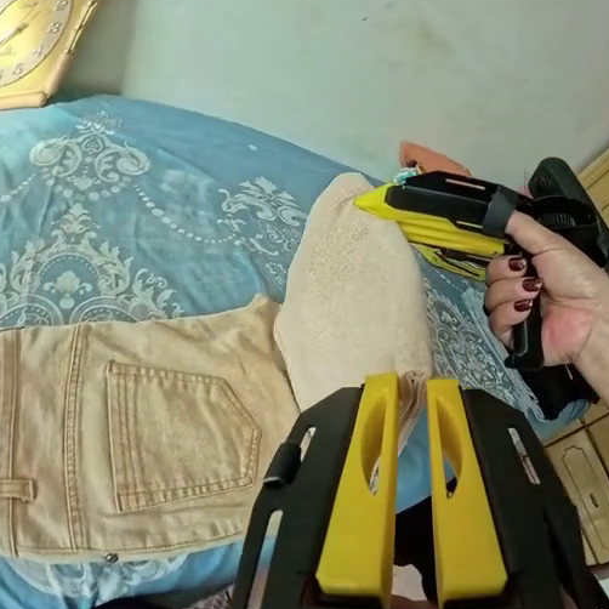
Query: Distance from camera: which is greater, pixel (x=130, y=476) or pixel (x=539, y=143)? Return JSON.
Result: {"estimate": "pixel (x=539, y=143)"}
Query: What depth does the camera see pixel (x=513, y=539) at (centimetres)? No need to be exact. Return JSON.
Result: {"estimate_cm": 5}
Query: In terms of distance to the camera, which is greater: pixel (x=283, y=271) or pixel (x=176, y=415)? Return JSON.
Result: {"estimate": "pixel (x=283, y=271)"}
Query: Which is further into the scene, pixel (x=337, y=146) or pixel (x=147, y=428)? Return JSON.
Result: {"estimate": "pixel (x=337, y=146)"}
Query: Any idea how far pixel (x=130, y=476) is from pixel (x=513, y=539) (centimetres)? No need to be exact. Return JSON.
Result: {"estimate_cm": 45}
